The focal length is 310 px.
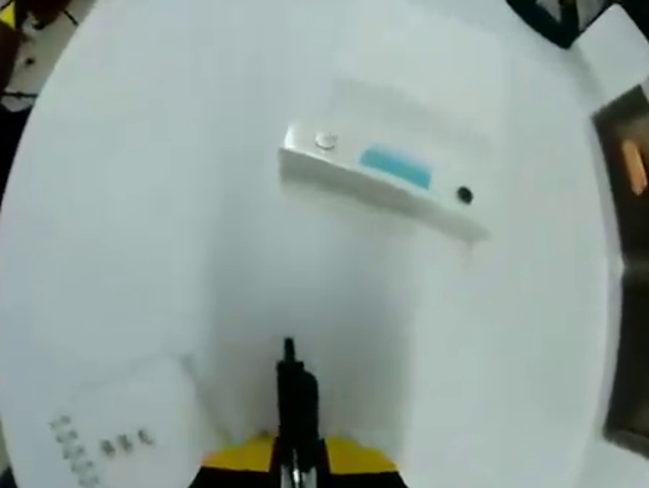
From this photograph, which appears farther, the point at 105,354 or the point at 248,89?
the point at 248,89

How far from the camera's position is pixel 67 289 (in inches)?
4.48

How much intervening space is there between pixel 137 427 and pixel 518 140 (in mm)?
240

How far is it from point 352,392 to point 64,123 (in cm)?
22.4

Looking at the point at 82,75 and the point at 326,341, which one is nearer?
the point at 326,341

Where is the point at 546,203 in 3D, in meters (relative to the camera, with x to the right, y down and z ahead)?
(0.122, -0.028, 0.138)

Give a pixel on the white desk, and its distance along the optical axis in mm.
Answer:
(138, 198), 124 mm

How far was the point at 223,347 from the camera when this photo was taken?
0.115 m

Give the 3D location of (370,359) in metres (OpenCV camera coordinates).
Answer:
(0.019, 0.046, 0.118)

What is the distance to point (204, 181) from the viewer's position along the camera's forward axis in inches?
5.02

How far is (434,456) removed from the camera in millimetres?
111

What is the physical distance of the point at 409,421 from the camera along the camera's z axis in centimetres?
11.4

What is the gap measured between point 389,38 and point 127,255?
166 millimetres

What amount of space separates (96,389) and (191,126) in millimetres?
135

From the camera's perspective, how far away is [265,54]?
0.470 feet

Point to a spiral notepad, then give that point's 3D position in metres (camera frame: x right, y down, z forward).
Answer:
(114, 440), at (-0.096, 0.086, 0.095)

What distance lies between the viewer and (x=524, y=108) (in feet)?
0.486

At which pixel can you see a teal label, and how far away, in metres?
(397, 168), 0.116 metres

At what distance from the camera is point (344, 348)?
0.118 meters
